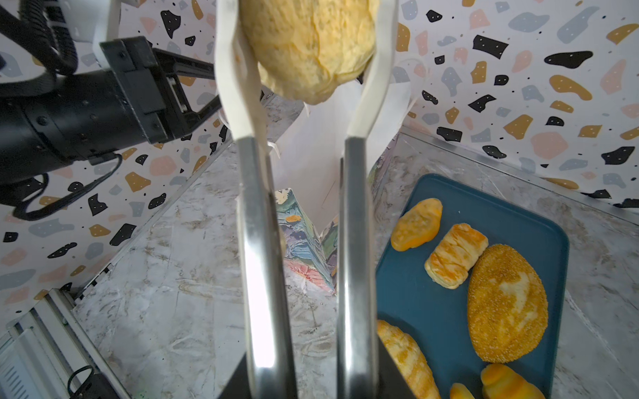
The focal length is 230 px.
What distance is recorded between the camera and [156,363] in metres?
0.405

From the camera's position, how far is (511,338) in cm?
33.2

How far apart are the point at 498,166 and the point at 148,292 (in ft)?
2.560

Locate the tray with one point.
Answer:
[439,313]

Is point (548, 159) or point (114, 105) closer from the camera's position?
point (114, 105)

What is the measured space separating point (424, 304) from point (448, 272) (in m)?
0.067

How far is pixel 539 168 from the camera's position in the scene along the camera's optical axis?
20.08 inches

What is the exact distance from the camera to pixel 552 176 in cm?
50.6

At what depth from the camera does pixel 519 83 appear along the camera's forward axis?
0.420 meters

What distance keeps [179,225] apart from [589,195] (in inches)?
34.49

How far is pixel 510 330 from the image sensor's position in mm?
333

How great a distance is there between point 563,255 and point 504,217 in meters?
0.100

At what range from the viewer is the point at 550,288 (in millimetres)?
399

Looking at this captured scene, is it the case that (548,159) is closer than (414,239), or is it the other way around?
(414,239)

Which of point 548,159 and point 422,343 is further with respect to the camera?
point 548,159

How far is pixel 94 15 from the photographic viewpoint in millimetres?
167

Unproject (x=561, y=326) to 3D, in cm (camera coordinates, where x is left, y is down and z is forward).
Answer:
(-38.0, 18.6, 37.8)

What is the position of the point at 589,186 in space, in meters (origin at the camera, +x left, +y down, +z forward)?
(-0.544, -0.025, 0.479)
